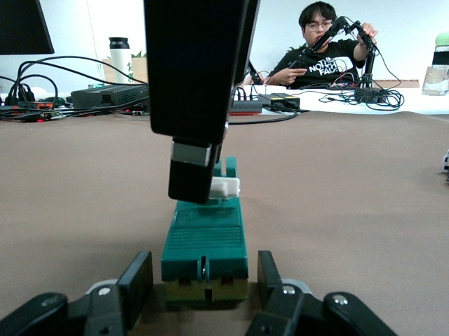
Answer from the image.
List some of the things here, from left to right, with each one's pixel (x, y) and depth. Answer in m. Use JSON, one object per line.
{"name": "black monitor", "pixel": [23, 29], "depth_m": 0.703}
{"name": "white thermos bottle", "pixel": [121, 56], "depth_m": 0.990}
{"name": "green plastic connector", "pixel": [204, 257], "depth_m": 0.135}
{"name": "black power adapter", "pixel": [273, 102], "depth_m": 0.727}
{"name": "black power adapter", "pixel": [291, 101], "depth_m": 0.729}
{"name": "black power adapter", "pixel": [361, 95], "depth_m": 0.860}

